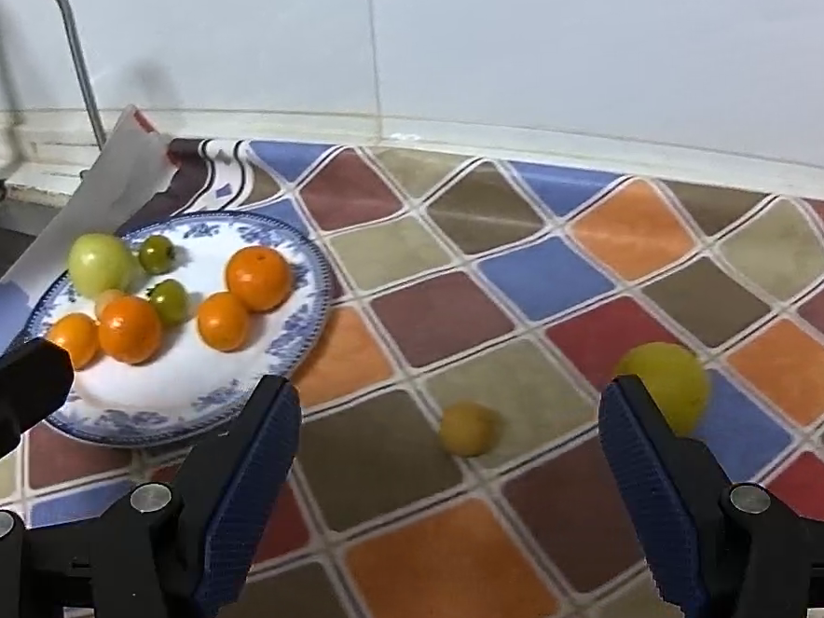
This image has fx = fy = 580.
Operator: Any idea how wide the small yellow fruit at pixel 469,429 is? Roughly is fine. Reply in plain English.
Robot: Width-wise, the small yellow fruit at pixel 469,429 comes in at 30 mm.
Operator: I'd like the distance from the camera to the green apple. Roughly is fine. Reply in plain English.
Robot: The image puts the green apple at a depth of 334 mm.
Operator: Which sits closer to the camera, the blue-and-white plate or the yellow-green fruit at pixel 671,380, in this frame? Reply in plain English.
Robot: In the depth comparison of the blue-and-white plate and the yellow-green fruit at pixel 671,380, the closer one is the yellow-green fruit.
